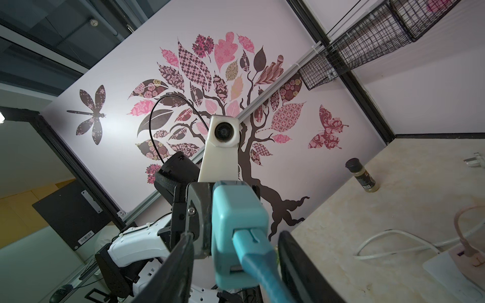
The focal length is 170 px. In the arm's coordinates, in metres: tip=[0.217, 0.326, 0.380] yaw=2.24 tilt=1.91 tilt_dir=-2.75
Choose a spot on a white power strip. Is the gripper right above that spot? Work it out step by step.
White power strip: pixel (438, 265)
Where the gripper would land: (237, 242)
Error right in the picture ≈ 0.185 m
Error up in the picture ≈ 0.192 m, after correcting for the viewing angle (in raw pixels, the point is below the landing spot)
Picture right, in the arm's axes = (cos(yaw), sin(yaw)) = (cos(2.24), sin(2.24)) = (-0.620, 0.784)
Picture up, in the arm's axes = (-sin(yaw), cos(yaw)) = (-0.784, -0.620)
Move = error right × picture right + error up × picture up = 0.185 × (-0.620, 0.784) + 0.192 × (-0.784, -0.620) = (-0.265, 0.026) m
Target = tip + move = (0.217, 0.326) + (-0.265, 0.026) = (-0.048, 0.352) m
Distance to move = √((-0.265)² + 0.026²) = 0.266 m
Lined up (within 0.02 m)? 0.266 ≥ 0.02, so no
